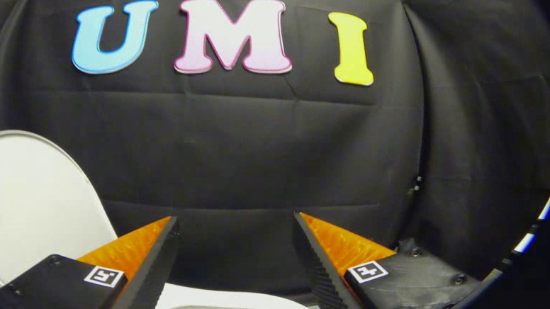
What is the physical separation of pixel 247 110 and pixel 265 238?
47.2cm

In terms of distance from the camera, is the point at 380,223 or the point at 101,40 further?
the point at 380,223

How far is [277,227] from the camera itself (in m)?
0.728

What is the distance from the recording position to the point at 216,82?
644mm

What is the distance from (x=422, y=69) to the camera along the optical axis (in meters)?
0.804

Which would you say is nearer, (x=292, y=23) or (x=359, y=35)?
(x=292, y=23)

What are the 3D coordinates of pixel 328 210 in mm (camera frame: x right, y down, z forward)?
(187, 223, 766)

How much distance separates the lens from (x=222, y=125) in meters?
0.659

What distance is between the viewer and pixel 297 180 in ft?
2.386

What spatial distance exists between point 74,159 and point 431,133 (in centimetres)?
132.8

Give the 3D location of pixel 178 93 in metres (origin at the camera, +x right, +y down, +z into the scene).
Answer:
(-0.281, -0.205, 0.620)

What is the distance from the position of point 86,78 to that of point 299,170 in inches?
30.63

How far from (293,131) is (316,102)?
135mm

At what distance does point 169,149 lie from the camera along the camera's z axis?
2.058ft

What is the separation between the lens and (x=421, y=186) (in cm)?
86.0

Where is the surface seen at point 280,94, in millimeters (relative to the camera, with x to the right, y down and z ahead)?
(20, -209, 692)

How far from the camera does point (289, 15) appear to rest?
674 mm

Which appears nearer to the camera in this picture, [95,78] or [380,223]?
[95,78]

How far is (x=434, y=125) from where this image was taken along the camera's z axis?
31.38 inches

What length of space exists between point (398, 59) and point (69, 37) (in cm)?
129.6

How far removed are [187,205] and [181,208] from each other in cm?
2.3
